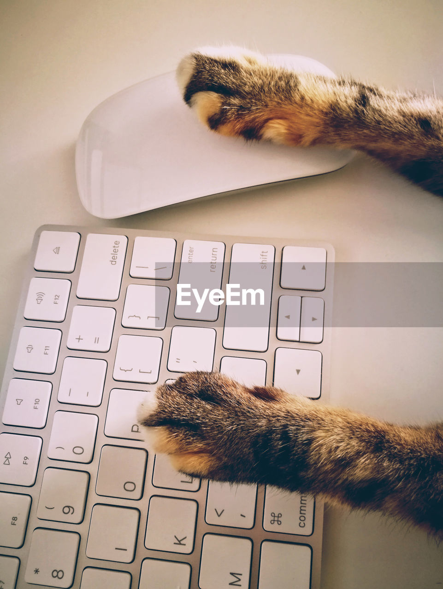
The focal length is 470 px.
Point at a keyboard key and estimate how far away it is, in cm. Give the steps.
Pixel: (257, 298)
Edges: (245, 349), (255, 244)
Size in pixels = sqrt((255 - 245)^2 + (349 - 244)^2) = 105 px
Real size ≈ 3.9 cm
Distance from the camera = focal length * real size / size in pixels = 470 * 3.9 / 105 = 17.5 cm
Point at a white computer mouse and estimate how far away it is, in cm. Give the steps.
Pixel: (179, 151)
Edges: (75, 158), (349, 151)
Size in pixels = sqrt((349 - 75)^2 + (158 - 151)^2) = 274 px
Real size ≈ 10.9 cm
Distance from the camera = focal length * real size / size in pixels = 470 * 10.9 / 274 = 18.7 cm
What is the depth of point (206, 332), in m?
0.171
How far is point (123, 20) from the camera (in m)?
0.216
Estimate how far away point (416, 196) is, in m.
0.188
